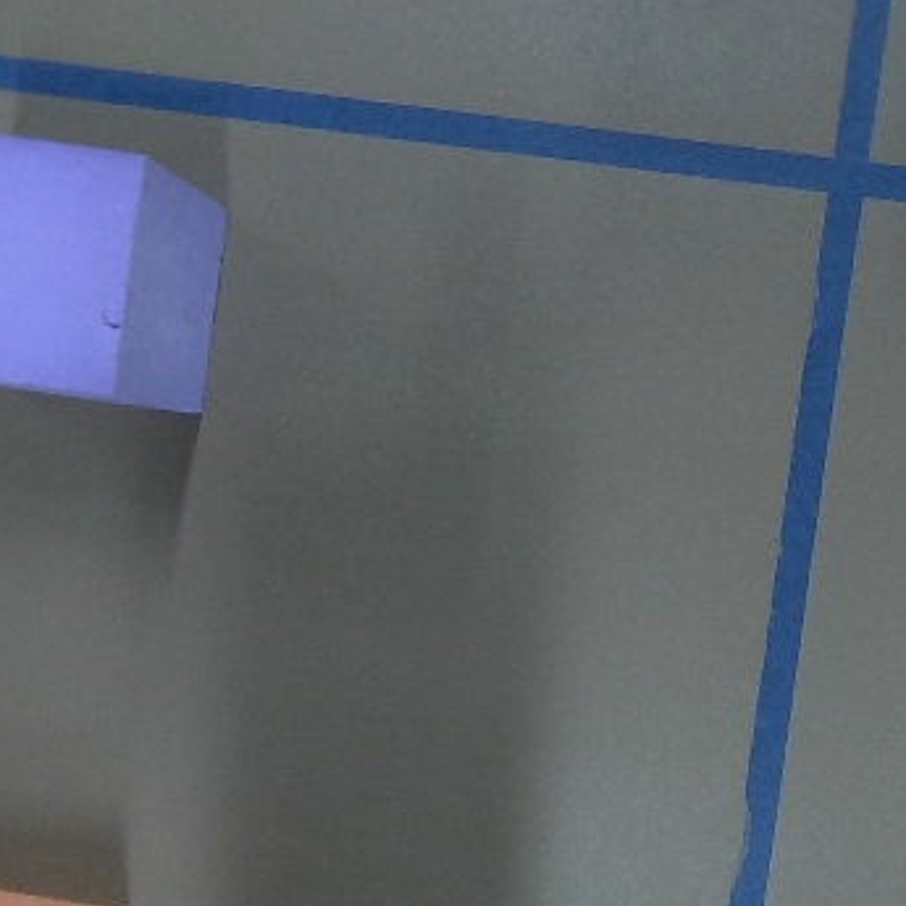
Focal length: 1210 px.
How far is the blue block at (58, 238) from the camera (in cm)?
29.5
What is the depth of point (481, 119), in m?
0.353
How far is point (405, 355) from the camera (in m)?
0.355
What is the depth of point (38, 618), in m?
0.357
